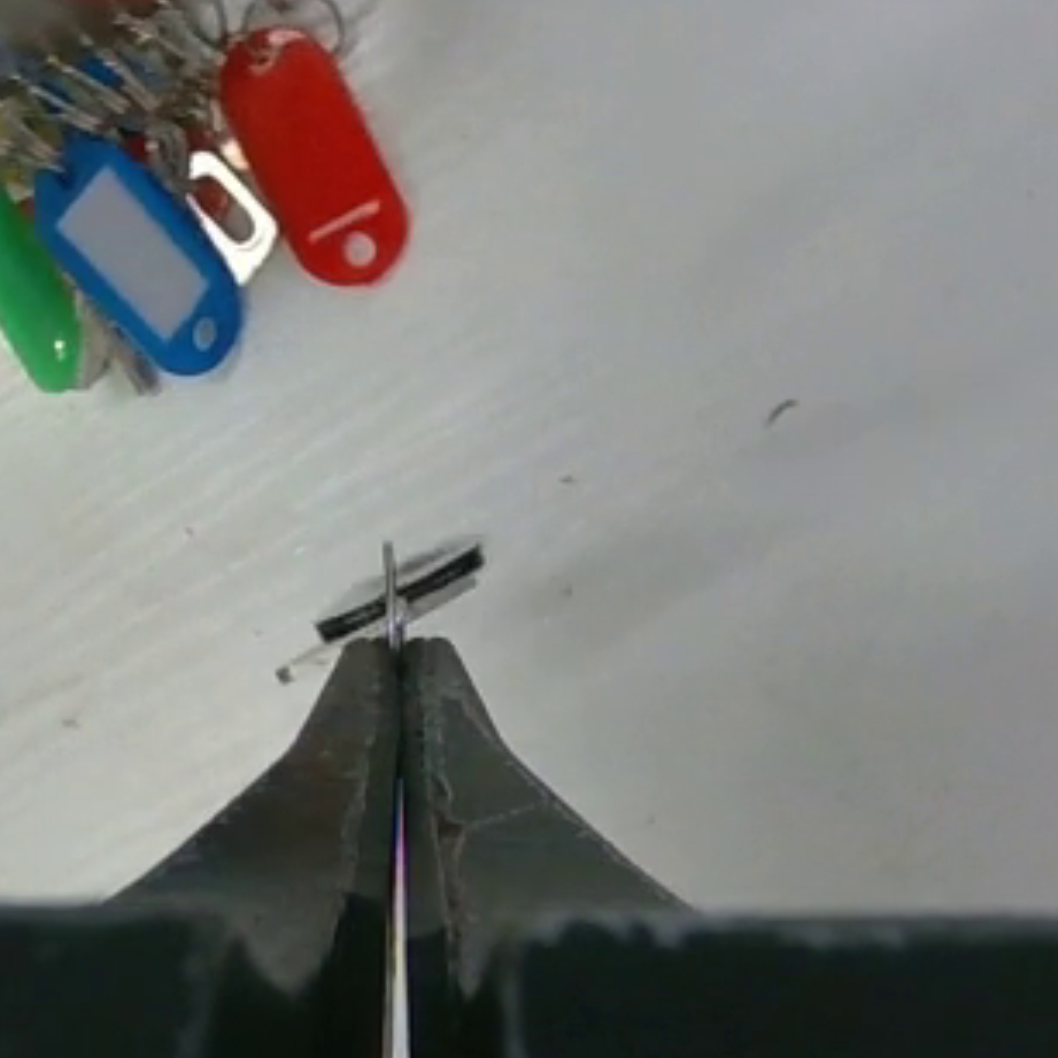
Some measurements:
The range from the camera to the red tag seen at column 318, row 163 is 242 millimeters.
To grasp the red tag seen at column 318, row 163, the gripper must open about 22 millimeters.
